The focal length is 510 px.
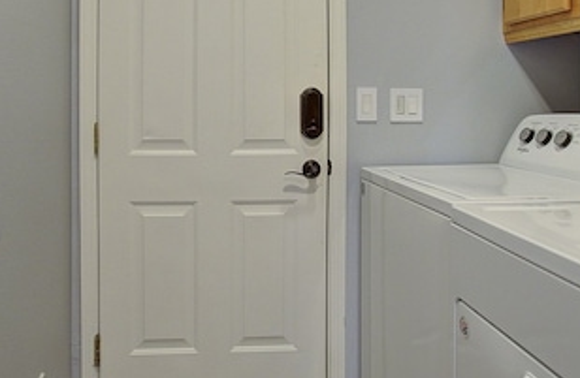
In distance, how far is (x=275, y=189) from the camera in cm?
185

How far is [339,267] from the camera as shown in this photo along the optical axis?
76.0 inches

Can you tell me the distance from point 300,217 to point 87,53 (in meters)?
0.95

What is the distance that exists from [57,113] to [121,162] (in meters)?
0.29

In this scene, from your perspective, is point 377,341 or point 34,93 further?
point 377,341

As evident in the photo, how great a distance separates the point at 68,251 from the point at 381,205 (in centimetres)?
106

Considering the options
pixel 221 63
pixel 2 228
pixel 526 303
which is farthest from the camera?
pixel 221 63

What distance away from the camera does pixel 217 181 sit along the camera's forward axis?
1816 mm

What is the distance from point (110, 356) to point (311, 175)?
951 mm

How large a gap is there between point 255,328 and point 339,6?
1.19m

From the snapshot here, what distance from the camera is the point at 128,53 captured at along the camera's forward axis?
1.70 meters

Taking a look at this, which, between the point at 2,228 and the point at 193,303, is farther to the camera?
the point at 193,303

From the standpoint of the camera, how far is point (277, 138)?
6.00ft

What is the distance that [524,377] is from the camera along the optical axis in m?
0.98

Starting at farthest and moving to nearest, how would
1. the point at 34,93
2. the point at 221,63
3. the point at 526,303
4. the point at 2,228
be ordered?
the point at 221,63 → the point at 34,93 → the point at 2,228 → the point at 526,303

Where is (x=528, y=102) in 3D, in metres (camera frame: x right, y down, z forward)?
(0.87, -0.33, 1.96)

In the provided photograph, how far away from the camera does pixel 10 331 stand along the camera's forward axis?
1.21m

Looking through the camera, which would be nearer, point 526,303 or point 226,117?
point 526,303

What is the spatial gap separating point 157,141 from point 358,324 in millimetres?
980

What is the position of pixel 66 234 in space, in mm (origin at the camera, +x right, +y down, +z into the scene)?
(-764, 148, 1714)

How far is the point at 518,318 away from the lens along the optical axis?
0.98 metres

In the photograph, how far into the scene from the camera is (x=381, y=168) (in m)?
1.82

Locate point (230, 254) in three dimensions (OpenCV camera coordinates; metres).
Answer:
(-0.22, 0.22, 1.87)
